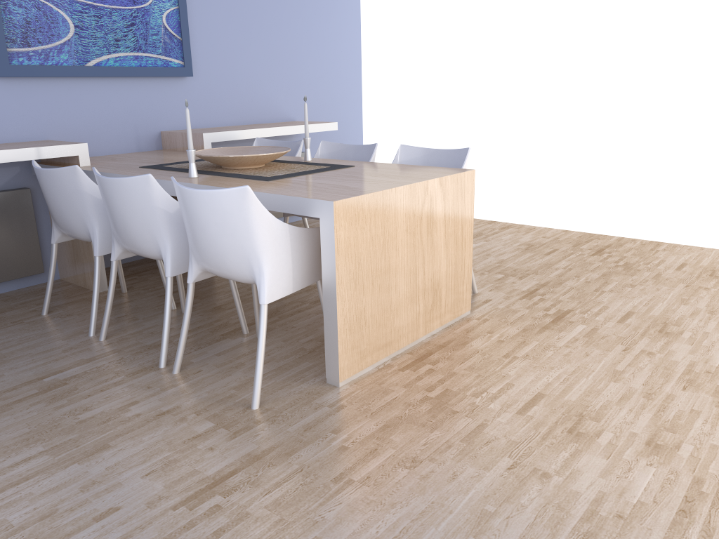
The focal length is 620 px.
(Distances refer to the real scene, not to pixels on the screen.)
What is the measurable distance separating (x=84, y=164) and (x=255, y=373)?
1.86 metres

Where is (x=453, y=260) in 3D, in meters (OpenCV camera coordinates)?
(0.44, -0.04, 2.89)

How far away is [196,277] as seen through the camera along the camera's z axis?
2.47m

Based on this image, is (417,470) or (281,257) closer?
(417,470)

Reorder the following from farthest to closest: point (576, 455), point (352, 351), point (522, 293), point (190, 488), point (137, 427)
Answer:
1. point (522, 293)
2. point (352, 351)
3. point (137, 427)
4. point (576, 455)
5. point (190, 488)

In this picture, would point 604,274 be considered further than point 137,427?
Yes

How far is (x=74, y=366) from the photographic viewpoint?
261 cm

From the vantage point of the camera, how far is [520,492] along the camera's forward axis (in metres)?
1.74

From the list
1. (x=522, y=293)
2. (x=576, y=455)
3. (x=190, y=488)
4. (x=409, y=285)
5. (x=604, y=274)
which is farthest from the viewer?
(x=604, y=274)

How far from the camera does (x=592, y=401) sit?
2236 mm

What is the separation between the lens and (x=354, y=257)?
232 cm

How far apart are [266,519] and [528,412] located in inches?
39.1

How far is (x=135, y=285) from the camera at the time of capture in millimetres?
3692

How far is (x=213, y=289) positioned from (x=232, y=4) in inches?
87.9

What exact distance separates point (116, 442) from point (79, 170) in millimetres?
1341

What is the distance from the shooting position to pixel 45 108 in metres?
3.62

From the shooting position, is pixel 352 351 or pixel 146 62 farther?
pixel 146 62

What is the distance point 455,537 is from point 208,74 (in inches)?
149

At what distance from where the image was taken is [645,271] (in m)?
3.73

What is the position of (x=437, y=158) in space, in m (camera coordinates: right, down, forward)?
(0.42, -0.60, 3.36)

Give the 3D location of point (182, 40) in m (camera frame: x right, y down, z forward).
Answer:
(-1.18, -1.53, 4.16)

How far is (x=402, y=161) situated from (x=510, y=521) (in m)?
2.21

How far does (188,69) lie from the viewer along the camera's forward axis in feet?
13.9
